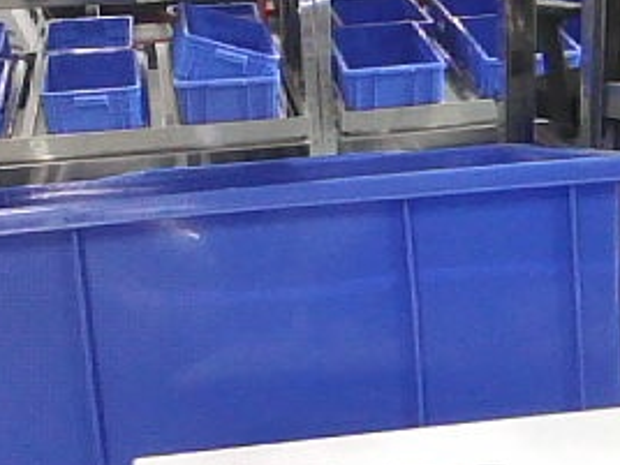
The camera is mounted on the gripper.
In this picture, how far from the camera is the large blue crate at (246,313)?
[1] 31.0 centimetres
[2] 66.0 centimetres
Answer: 2
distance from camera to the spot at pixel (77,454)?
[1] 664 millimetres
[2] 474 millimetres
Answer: 1
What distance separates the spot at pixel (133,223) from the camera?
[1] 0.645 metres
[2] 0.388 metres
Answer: 1
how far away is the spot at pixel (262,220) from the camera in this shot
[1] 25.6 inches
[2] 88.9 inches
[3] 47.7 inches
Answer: 1
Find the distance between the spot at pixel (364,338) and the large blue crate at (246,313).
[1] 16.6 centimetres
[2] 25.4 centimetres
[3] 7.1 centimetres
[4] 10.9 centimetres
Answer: 3
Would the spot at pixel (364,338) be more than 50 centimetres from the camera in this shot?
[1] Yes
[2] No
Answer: 1
